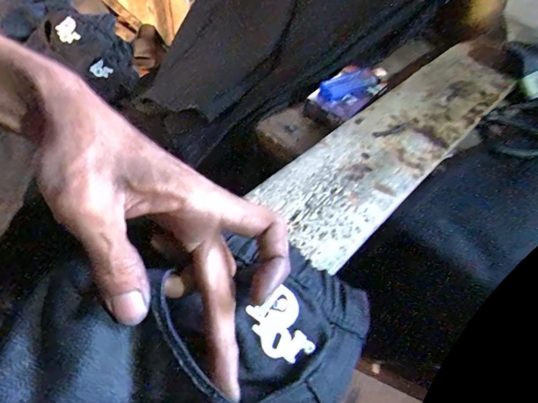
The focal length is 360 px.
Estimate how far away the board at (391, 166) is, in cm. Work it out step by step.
Opposite edges: (290, 242), (509, 78)
Real span ≈ 28.1 cm
Span in pixels = √((509 − 290)² + (242 − 78)²) = 274 px
Distance = focal length × real span ÷ span in pixels = 360 × 28.1 ÷ 274 = 36.9 cm
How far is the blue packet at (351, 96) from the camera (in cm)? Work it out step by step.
Opposite edges: (328, 114), (380, 67)
Real span ≈ 7.5 cm
Span in pixels = √((380 − 328)² + (114 − 67)²) = 70 px
Distance = focal length × real span ÷ span in pixels = 360 × 7.5 ÷ 70 = 38.6 cm
